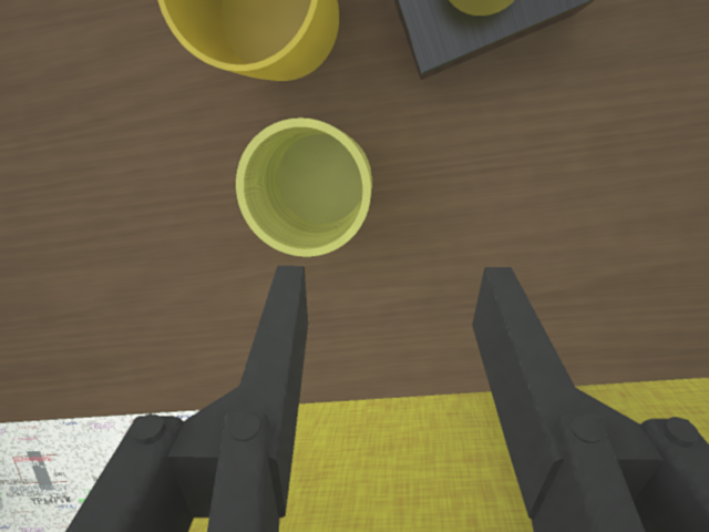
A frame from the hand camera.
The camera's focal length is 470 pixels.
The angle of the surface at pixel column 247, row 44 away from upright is 90 degrees.
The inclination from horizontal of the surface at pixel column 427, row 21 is 0 degrees.
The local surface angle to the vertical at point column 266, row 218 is 4 degrees.
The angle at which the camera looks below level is 73 degrees.
